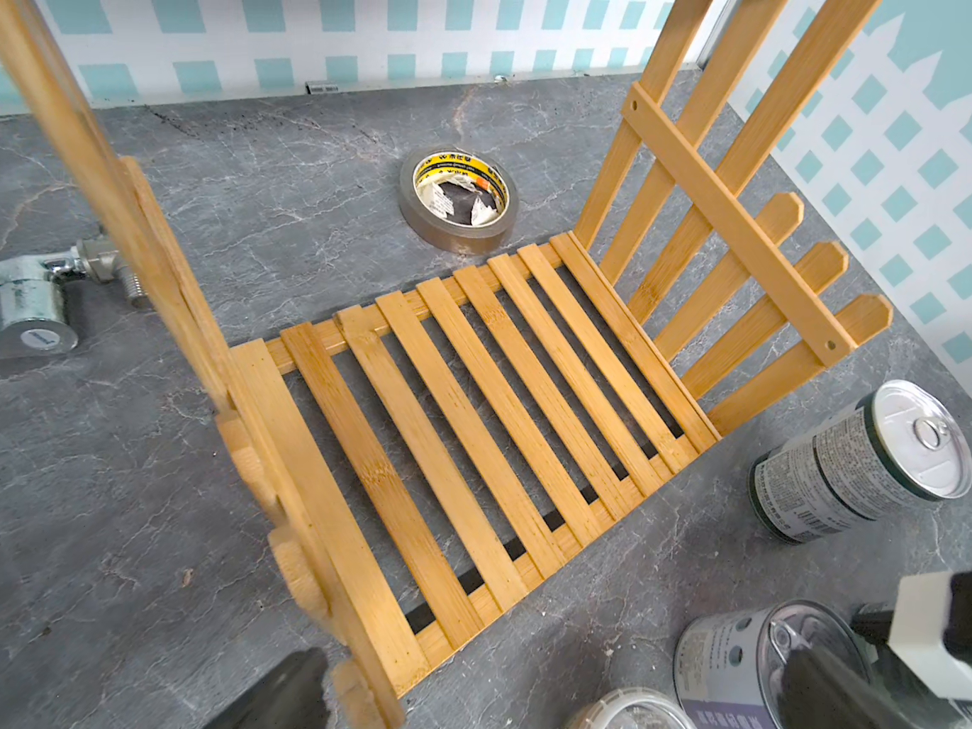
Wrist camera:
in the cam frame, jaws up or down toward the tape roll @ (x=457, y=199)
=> up
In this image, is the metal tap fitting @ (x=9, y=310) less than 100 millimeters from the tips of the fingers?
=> no
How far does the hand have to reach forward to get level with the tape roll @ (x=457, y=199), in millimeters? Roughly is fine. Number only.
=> 385
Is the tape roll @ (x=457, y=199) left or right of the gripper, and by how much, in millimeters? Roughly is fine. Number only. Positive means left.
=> 79
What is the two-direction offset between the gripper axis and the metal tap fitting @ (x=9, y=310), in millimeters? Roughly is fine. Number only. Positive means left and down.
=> (282, -20)
